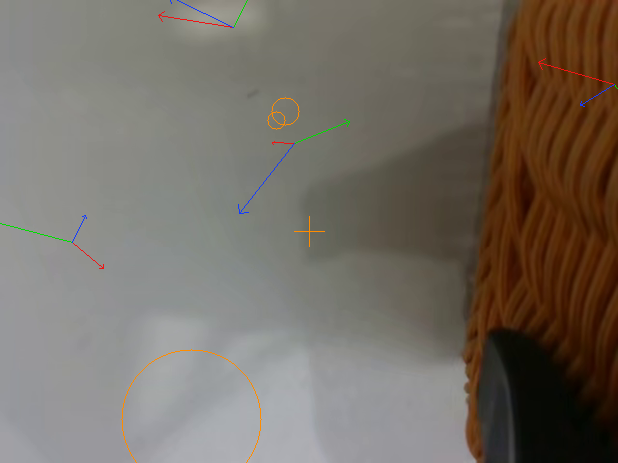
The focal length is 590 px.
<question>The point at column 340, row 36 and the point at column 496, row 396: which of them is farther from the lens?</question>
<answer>The point at column 340, row 36.</answer>
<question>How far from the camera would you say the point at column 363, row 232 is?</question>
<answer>0.168 m.</answer>
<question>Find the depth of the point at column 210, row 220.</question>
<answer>0.154 m.</answer>
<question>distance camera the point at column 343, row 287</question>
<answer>0.173 m.</answer>
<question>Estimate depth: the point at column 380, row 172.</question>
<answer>0.161 m.</answer>
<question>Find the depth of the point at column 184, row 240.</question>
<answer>0.155 m.</answer>
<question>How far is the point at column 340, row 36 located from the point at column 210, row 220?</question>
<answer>0.057 m.</answer>
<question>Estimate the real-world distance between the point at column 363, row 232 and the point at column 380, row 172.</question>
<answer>0.018 m.</answer>
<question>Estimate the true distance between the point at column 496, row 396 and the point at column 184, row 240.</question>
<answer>0.085 m.</answer>
